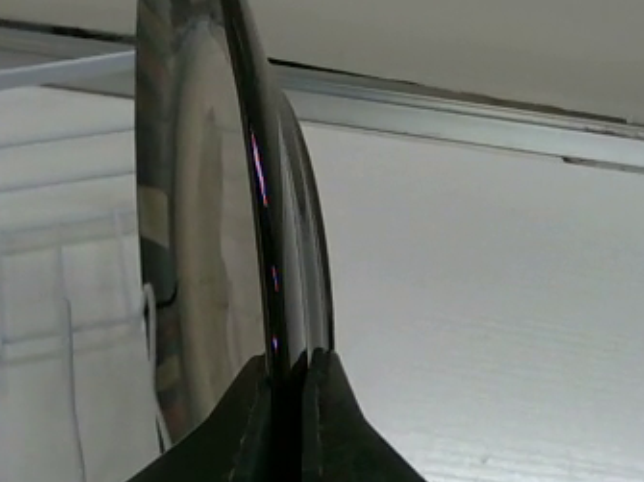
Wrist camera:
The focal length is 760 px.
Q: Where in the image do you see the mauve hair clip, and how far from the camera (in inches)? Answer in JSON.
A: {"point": null, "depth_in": null}
Q: How far back from the lens is the surface at x=602, y=281, in inches? Answer in JSON.
A: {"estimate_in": 16.1}
Q: What is the depth value of the round dark-rimmed cream plate, in inches? Answer in JSON.
A: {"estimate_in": 7.9}
